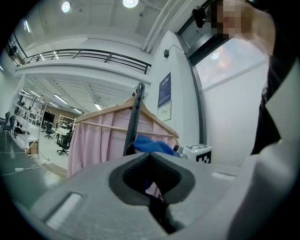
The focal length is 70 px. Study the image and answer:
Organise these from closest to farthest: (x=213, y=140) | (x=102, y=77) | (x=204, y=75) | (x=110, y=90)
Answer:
(x=213, y=140) < (x=204, y=75) < (x=102, y=77) < (x=110, y=90)

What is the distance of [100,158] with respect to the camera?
0.678 ft

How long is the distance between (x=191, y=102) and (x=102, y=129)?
744mm

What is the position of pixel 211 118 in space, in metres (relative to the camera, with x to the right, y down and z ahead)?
(0.648, -0.012, 0.617)

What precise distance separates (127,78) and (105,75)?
20.46 inches

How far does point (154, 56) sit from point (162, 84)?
6.466 feet

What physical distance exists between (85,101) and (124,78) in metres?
2.524

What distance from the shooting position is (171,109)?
0.717 metres

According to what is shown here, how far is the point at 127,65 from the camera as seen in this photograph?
5.983ft

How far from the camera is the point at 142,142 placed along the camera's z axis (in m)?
0.160

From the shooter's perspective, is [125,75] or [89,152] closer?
[89,152]

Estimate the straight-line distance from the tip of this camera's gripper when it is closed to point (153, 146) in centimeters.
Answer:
2.7

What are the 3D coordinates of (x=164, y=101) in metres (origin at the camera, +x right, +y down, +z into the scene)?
(0.183, -0.228, 0.867)

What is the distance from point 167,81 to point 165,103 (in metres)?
0.350

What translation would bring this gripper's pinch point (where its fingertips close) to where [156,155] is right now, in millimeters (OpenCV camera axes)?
(1, -1, -13)

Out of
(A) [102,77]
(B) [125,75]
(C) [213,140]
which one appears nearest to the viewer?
(C) [213,140]

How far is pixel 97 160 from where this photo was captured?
0.199 meters

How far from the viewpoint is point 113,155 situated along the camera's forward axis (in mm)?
236

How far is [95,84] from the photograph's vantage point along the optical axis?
1.389m

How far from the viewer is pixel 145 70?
2.017 meters

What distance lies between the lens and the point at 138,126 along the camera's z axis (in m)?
0.294

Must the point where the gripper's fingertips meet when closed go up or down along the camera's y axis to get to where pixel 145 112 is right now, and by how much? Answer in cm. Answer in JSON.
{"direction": "up", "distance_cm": 8.3}

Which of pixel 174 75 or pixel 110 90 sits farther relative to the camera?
pixel 110 90

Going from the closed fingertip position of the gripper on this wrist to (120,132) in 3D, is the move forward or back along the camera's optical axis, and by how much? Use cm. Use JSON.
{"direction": "forward", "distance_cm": 15.3}

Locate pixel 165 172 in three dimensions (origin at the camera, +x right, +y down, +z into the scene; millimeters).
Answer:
(17, 62, 70)

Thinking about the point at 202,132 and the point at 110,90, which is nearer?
the point at 202,132

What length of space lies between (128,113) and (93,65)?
1938 millimetres
